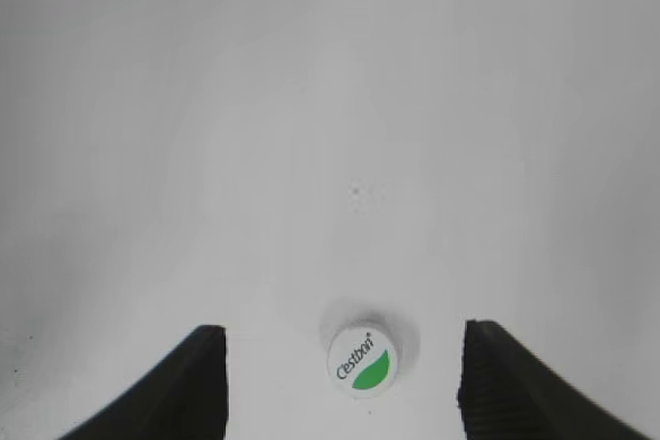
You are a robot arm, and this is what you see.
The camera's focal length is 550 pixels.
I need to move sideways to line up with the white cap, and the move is 0.008 m right.
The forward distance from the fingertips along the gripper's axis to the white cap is 0.092 m.
